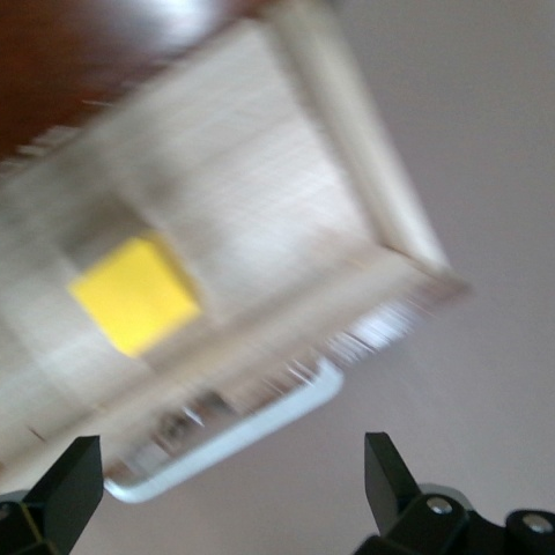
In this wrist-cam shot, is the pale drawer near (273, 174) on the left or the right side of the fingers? Right.
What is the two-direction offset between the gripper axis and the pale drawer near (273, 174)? Right 1.9 cm / up 11.1 cm.
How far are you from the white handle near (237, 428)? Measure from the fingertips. 12.3 cm.
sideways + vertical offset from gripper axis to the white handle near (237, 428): Left 0.4 cm / down 4.8 cm.
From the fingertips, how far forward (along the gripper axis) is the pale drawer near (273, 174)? 12.9 cm.
